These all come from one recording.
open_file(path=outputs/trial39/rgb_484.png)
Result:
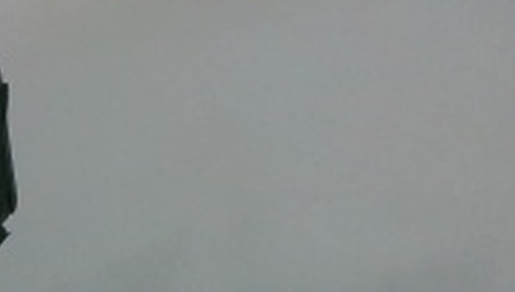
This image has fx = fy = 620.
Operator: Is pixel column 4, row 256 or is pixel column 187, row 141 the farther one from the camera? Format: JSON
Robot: {"value": "pixel column 187, row 141"}
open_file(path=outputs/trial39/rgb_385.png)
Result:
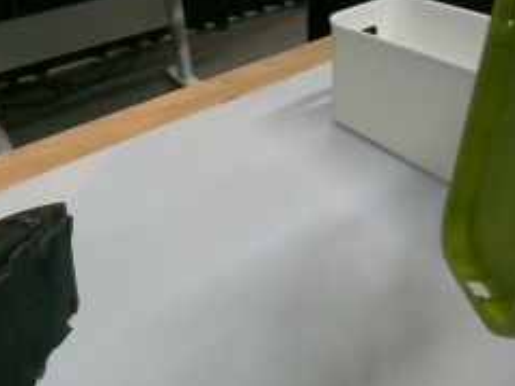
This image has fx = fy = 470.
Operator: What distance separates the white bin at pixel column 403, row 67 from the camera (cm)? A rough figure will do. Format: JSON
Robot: {"value_cm": 34}
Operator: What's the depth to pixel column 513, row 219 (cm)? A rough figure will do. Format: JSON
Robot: {"value_cm": 16}
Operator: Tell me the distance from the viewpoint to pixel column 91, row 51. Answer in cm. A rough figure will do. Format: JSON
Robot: {"value_cm": 213}
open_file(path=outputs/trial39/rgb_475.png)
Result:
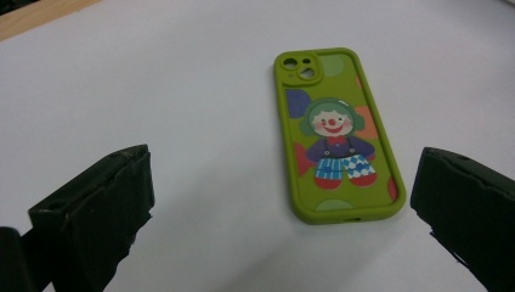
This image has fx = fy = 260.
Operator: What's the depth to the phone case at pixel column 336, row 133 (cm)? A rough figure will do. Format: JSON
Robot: {"value_cm": 20}
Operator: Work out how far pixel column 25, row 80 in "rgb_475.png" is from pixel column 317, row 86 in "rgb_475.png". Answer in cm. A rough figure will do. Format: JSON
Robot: {"value_cm": 28}
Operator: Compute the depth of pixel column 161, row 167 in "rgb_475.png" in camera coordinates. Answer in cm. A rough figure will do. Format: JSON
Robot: {"value_cm": 20}
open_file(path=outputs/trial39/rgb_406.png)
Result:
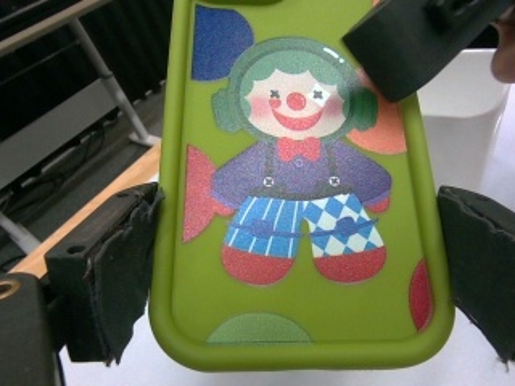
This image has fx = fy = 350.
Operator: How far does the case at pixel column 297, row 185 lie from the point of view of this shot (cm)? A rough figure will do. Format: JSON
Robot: {"value_cm": 9}
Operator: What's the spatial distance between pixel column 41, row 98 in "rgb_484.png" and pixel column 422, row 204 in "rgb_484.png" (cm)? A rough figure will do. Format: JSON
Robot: {"value_cm": 16}
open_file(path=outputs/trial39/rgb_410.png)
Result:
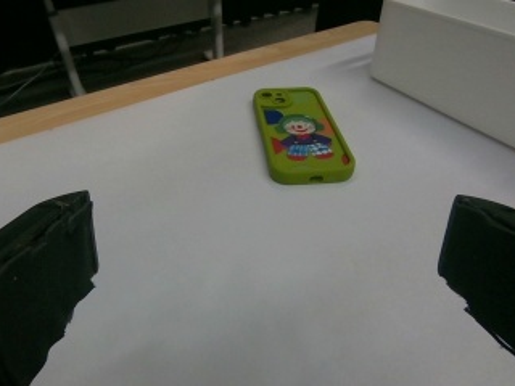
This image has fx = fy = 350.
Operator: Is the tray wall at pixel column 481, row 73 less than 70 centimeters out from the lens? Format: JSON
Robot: {"value": true}
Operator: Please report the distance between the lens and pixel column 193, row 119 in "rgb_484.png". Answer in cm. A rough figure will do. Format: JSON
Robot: {"value_cm": 25}
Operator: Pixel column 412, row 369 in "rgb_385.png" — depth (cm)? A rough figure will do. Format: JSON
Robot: {"value_cm": 24}
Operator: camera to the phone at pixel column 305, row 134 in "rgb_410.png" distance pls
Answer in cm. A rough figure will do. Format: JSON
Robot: {"value_cm": 34}
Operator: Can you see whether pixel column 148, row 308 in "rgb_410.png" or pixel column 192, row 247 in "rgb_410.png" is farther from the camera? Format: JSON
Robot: {"value": "pixel column 192, row 247 in \"rgb_410.png\""}
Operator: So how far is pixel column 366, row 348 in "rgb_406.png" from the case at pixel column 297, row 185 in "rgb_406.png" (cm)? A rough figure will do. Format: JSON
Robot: {"value_cm": 4}
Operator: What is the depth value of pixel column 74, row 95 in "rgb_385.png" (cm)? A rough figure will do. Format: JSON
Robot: {"value_cm": 196}
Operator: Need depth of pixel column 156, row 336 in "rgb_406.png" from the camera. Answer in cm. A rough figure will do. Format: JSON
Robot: {"value_cm": 8}
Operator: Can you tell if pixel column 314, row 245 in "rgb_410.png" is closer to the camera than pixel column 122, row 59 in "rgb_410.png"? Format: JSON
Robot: {"value": true}
